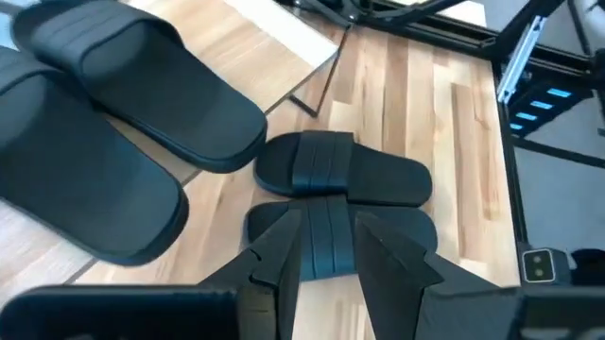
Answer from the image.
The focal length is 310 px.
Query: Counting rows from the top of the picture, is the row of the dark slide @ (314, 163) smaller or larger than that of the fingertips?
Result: Smaller.
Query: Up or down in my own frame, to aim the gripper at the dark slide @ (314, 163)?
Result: Down.
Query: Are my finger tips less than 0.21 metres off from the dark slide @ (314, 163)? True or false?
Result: False.
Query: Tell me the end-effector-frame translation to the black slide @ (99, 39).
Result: 0.170 metres to the left; 0.073 metres up; 0.159 metres forward.
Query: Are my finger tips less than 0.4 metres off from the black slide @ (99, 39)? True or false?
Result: True.
